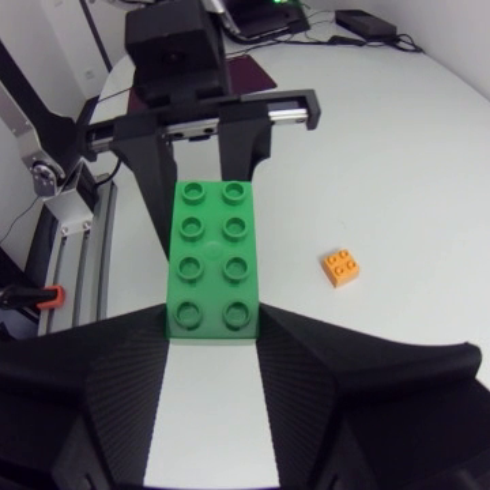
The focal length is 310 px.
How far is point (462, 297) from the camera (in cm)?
27.2
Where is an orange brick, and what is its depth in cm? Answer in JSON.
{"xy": [340, 267], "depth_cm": 31.5}
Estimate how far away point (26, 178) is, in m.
1.608
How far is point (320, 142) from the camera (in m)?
0.479
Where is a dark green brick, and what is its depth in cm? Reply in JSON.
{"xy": [214, 259], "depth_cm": 11.3}
